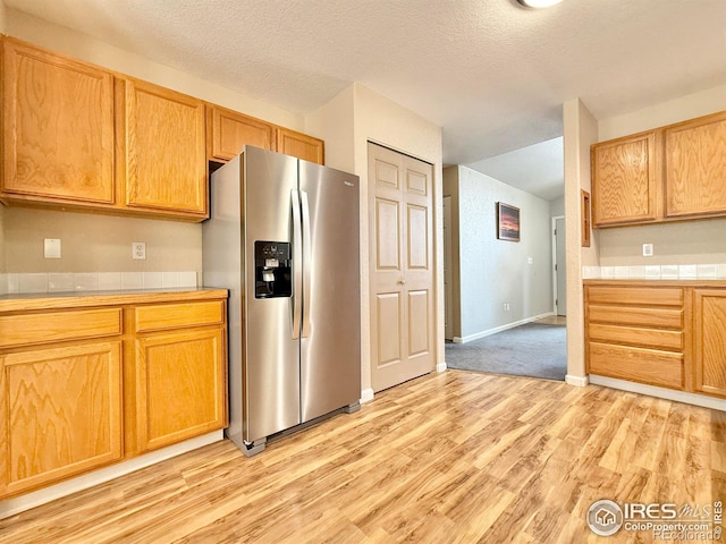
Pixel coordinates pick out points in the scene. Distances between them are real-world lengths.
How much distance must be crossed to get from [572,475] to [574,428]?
584 mm

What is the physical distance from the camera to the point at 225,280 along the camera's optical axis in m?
2.13

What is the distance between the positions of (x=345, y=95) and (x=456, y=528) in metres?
2.95

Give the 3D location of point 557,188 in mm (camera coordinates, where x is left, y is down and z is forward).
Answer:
(-3980, -1706, 6695)

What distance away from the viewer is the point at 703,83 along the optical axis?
107 inches

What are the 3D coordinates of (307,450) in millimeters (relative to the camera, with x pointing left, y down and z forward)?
(330, 1071, 1962)

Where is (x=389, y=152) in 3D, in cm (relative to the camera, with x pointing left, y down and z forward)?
(-24, -109, 299)

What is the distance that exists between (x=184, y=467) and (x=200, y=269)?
1.33 meters

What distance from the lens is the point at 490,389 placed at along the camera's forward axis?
9.51 feet

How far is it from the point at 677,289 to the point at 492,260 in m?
3.01

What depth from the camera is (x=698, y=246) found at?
2.92 meters

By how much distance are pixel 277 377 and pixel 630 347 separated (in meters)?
2.88

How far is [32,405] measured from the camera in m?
1.48

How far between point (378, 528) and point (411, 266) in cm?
217

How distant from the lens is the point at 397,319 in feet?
9.88

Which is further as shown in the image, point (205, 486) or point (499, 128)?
point (499, 128)

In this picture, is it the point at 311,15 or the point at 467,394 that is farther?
the point at 467,394

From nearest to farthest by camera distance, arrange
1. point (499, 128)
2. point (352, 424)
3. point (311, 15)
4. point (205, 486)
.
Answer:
point (205, 486) → point (311, 15) → point (352, 424) → point (499, 128)

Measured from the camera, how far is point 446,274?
16.3ft

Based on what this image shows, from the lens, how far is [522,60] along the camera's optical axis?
2.40m

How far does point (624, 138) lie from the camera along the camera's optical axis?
3031mm

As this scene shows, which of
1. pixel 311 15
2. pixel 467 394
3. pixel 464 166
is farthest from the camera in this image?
pixel 464 166

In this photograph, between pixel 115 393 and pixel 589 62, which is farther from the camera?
pixel 589 62
